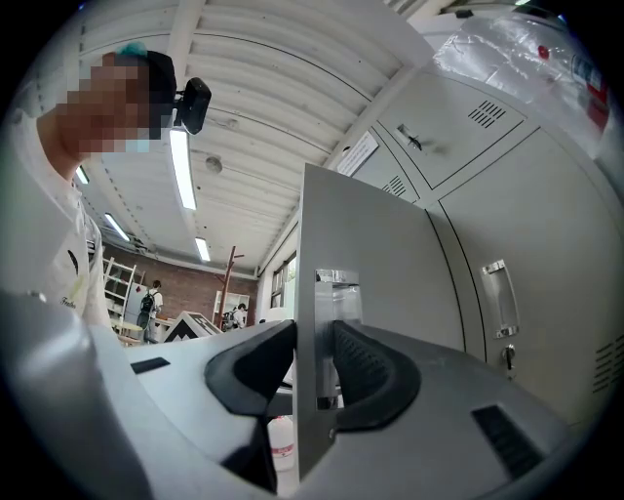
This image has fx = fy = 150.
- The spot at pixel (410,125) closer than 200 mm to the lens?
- no
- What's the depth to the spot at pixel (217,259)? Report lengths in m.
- 4.215 m
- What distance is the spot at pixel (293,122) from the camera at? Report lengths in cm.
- 125.4 cm
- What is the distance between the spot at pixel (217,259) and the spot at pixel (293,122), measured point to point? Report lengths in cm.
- 442.7 cm
